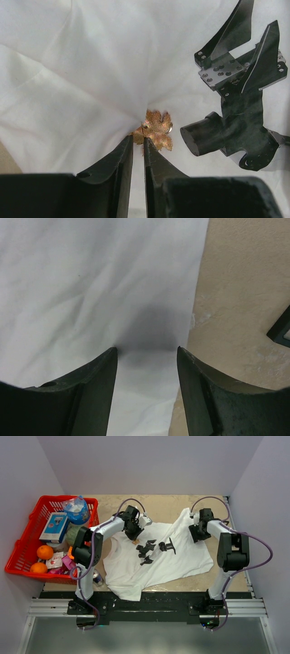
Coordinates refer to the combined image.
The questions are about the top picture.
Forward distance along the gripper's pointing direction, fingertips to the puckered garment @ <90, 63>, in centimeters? 2.6 centimeters along the approach axis.
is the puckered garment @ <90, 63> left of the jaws yep
